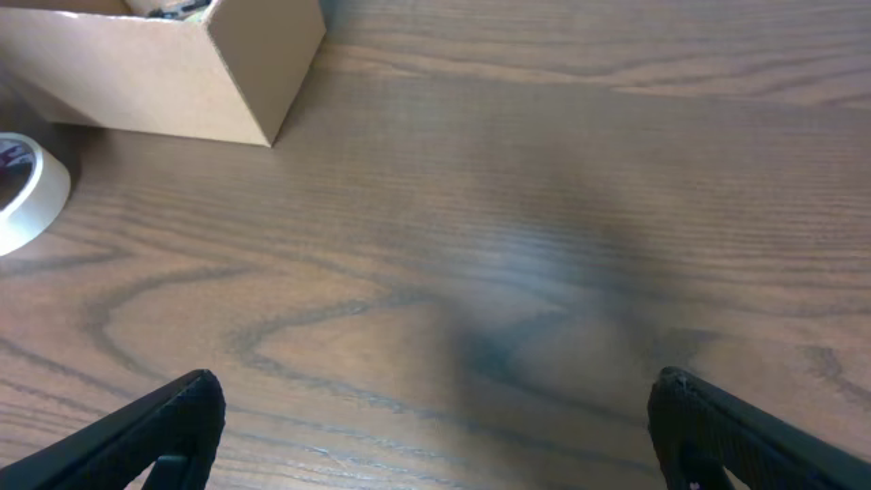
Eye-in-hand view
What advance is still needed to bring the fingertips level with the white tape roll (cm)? About 19.8 cm, forward only.
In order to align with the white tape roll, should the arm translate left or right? Left, judging by the image.
